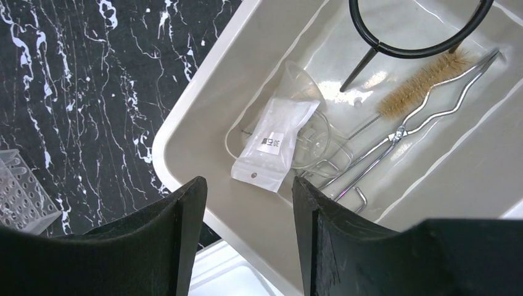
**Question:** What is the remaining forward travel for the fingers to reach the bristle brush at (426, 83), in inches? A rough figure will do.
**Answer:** For the fingertips to be even with the bristle brush at (426, 83), the arm must advance 5 inches.

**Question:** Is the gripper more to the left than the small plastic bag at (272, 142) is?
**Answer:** yep

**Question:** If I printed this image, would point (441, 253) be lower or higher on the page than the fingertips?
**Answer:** Point (441, 253) is lower in the image.

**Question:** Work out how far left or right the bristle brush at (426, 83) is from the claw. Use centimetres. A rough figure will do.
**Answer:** To be in line with the bristle brush at (426, 83), the fingertips should slide 18 centimetres right.

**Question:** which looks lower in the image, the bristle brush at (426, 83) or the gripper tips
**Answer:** The gripper tips are lower in the image.

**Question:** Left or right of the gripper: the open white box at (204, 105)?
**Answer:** To grasp the open white box at (204, 105), the jaws have to slide left.

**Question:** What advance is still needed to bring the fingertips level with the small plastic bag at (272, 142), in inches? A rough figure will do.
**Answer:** Counting only the direction the gripper points, the small plastic bag at (272, 142) is ahead of the jaw tips by 3 inches.

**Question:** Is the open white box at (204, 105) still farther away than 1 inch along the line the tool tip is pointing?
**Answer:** yep

